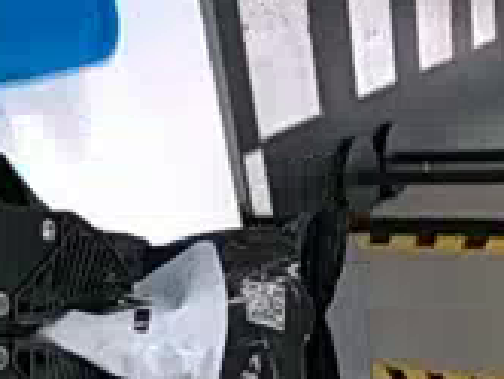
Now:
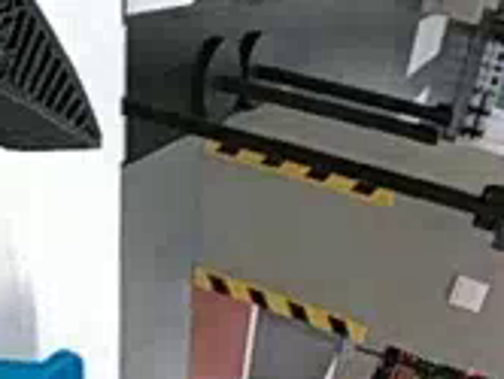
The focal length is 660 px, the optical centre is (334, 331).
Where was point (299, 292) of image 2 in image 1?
[480, 367]
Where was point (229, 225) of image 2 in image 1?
[395, 314]
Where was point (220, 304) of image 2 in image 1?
out of view
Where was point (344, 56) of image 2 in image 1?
[478, 123]
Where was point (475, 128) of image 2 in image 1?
out of view
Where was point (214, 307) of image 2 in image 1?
out of view
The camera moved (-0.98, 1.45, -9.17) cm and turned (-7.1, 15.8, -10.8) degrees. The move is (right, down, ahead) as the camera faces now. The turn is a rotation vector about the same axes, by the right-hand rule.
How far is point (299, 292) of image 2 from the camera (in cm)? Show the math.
Same point in image 1: (480, 367)
Lens distortion: small
Without the rotation = (480, 367) rotated by (7.1, -15.8, 10.8) degrees = (295, 294)
Shift in x = 295 − 299 = -4 px, too small to triangulate
Depth ≈ 279.3 cm
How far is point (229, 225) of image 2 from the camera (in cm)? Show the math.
Same point in image 1: (395, 314)
Lens distortion: small
Without the rotation = (395, 314) rotated by (7.1, -15.8, 10.8) degrees = (222, 225)
Shift in x = 222 − 229 = -7 px, too small to triangulate
Depth ≈ 274.4 cm
